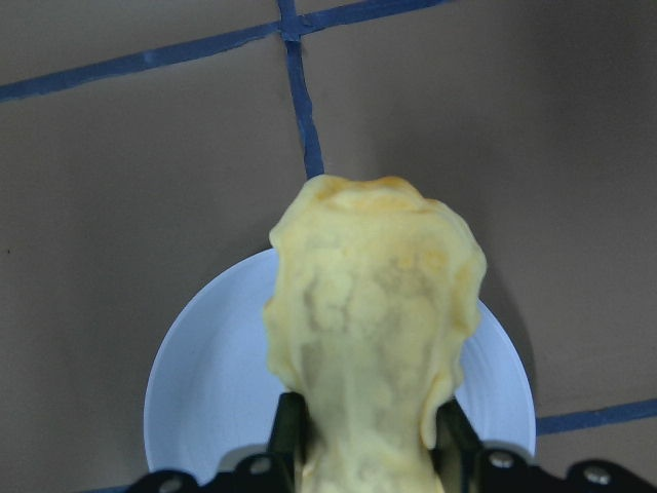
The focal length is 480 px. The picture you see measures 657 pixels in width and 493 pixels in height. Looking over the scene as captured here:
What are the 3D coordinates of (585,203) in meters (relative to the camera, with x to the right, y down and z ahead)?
(0.135, -0.023, 0.253)

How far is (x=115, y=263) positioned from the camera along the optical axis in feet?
0.891

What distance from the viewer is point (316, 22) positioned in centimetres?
25.5

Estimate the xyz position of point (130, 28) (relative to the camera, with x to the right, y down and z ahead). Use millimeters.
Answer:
(-110, -120, 261)

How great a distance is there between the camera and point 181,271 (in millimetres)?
270

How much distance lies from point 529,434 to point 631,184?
0.142 m

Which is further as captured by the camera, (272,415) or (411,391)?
(272,415)

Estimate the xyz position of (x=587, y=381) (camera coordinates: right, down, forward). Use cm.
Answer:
(14.0, 7.3, 25.9)

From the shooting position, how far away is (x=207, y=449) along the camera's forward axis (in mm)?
268

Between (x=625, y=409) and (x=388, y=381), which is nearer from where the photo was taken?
(x=388, y=381)

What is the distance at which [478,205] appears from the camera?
25.6 cm

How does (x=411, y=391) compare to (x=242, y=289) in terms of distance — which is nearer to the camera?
(x=411, y=391)

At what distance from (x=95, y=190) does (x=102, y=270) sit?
4.5 cm

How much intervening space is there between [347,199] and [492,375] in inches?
6.14

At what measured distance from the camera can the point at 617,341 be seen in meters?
0.257

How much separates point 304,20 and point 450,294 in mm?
183

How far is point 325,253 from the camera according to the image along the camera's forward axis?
0.471ft

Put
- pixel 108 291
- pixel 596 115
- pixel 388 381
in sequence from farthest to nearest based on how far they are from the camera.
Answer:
pixel 108 291, pixel 596 115, pixel 388 381

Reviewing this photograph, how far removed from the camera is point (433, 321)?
0.462ft

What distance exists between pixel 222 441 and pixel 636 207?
25.9 centimetres

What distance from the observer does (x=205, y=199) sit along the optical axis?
0.872ft

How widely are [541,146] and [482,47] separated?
0.060 m

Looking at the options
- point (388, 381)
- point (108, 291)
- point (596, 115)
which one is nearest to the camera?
point (388, 381)
